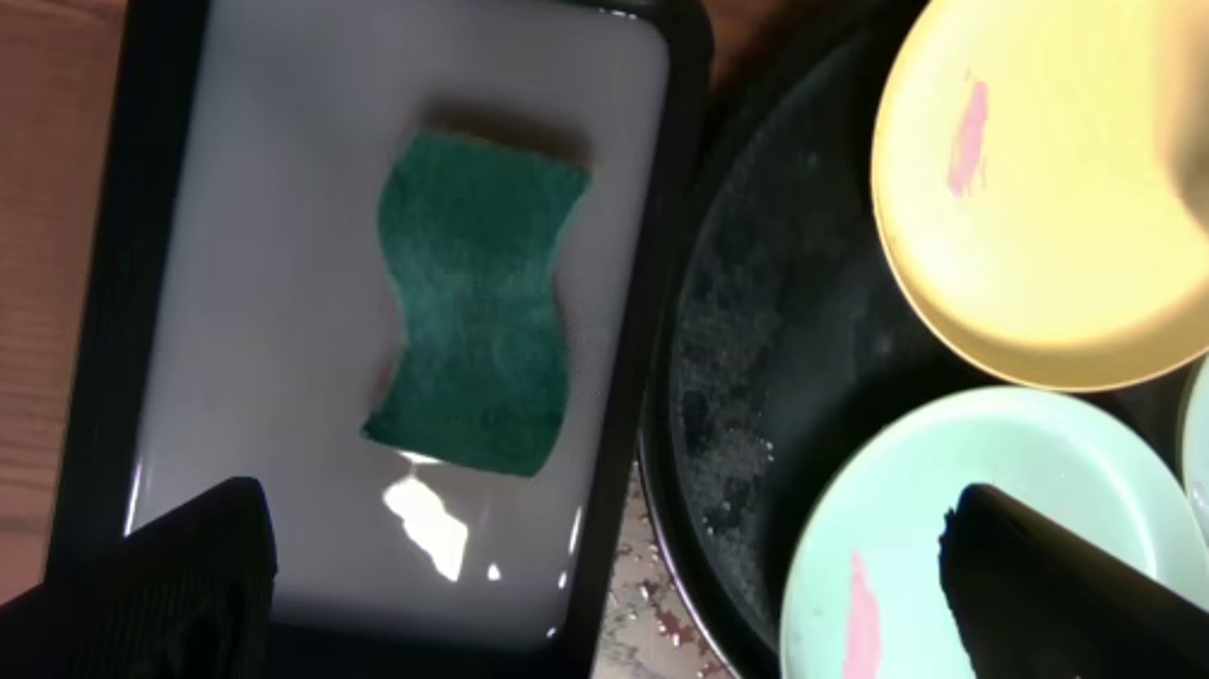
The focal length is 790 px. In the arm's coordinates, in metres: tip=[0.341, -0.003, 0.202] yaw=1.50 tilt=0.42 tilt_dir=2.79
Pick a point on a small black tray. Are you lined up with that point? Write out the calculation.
Small black tray: pixel (800, 352)
Going straight down, the gripper lands at: (543, 315)
Error right in the image ~ 0.104 m
Error up in the image ~ -0.020 m
Image right, in the arm's axes = (cos(yaw), sin(yaw)) = (cos(1.50), sin(1.50)) = (0.071, 0.997)
Image up, in the arm's axes = (-sin(yaw), cos(yaw)) = (-0.997, 0.071)
Move = error right * image right + error up * image up = 0.104 * (0.071, 0.997) + (-0.020) * (-0.997, 0.071) = (0.027, 0.102) m
Target = tip + move = (0.341, -0.003) + (0.027, 0.102) = (0.368, 0.099) m
Length of the move = sqrt(0.027**2 + 0.102**2) = 0.106 m
Lined up (within 0.02 m)? 0.106 >= 0.02, so no
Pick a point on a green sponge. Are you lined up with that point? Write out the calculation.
Green sponge: pixel (478, 198)
Going straight down, the gripper lands at: (543, 315)
Error right in the image ~ -0.023 m
Error up in the image ~ 0.041 m
Image right, in the arm's axes = (cos(yaw), sin(yaw)) = (cos(1.50), sin(1.50)) = (0.071, 0.997)
Image up, in the arm's axes = (-sin(yaw), cos(yaw)) = (-0.997, 0.071)
Move = error right * image right + error up * image up = -0.023 * (0.071, 0.997) + 0.041 * (-0.997, 0.071) = (-0.043, -0.020) m
Target = tip + move = (0.341, -0.003) + (-0.043, -0.020) = (0.298, -0.023) m
Length of the move = sqrt((-0.043)**2 + (-0.020)**2) = 0.047 m
Lined up (within 0.02 m)? 0.047 >= 0.02, so no
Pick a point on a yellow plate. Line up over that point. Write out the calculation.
Yellow plate: pixel (1104, 138)
Going straight down, the gripper lands at: (543, 315)
Error right in the image ~ 0.227 m
Error up in the image ~ 0.068 m
Image right, in the arm's axes = (cos(yaw), sin(yaw)) = (cos(1.50), sin(1.50)) = (0.071, 0.997)
Image up, in the arm's axes = (-sin(yaw), cos(yaw)) = (-0.997, 0.071)
Move = error right * image right + error up * image up = 0.227 * (0.071, 0.997) + 0.068 * (-0.997, 0.071) = (-0.052, 0.231) m
Target = tip + move = (0.341, -0.003) + (-0.052, 0.231) = (0.289, 0.228) m
Length of the move = sqrt((-0.052)**2 + 0.231**2) = 0.237 m
Lined up to begin with (within 0.02 m)? 0.237 >= 0.02, so no
